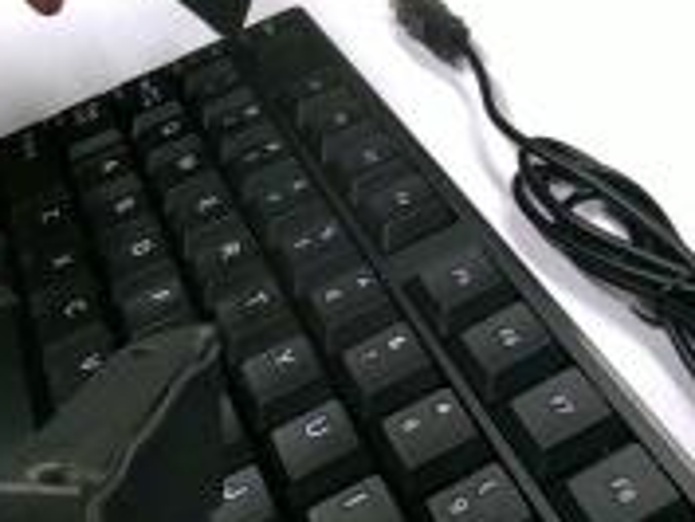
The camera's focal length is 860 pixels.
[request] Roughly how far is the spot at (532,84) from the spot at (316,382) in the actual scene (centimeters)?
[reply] 13.0 centimeters
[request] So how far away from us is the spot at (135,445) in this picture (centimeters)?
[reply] 7.4 centimeters
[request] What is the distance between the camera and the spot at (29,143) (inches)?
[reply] 10.1 inches
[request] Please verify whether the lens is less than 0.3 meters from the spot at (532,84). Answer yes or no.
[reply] yes
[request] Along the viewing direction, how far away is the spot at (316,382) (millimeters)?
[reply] 168 millimeters
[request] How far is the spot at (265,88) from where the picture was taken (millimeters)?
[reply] 247 millimeters
